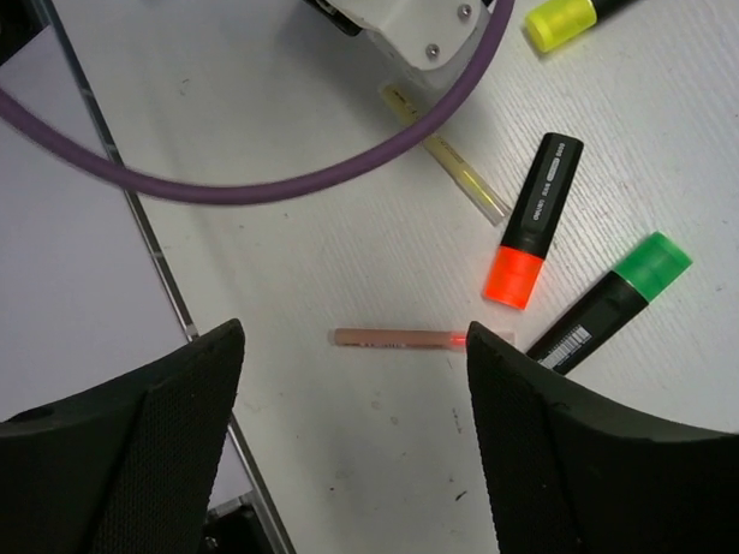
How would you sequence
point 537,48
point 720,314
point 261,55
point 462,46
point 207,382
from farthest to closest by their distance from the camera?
point 261,55, point 537,48, point 720,314, point 462,46, point 207,382

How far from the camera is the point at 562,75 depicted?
284mm

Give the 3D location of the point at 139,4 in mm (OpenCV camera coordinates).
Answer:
(-179, -213, 366)

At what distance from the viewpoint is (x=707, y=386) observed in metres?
0.261

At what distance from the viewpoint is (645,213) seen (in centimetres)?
27.1

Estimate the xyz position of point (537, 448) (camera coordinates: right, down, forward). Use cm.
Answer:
(3.1, 3.1, 8.5)

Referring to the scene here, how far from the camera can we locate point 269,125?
0.335m

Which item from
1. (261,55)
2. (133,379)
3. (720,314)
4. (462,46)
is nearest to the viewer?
(133,379)

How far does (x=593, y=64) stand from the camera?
0.280 meters

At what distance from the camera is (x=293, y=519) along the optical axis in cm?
32.5

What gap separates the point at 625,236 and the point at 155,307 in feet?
1.068

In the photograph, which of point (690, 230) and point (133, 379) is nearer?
point (133, 379)

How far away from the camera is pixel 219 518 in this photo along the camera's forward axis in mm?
335

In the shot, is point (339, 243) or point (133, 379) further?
point (339, 243)

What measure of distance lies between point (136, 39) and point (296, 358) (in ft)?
0.914

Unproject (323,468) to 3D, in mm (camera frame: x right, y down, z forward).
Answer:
(-31, 130, 319)

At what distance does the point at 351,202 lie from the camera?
318 mm

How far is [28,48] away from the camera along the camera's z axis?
0.390m

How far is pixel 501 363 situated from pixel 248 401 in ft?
0.864

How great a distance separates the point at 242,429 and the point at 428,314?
158mm

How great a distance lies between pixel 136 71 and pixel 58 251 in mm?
157

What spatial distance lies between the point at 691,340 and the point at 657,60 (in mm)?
163

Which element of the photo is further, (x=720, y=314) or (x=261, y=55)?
(x=261, y=55)
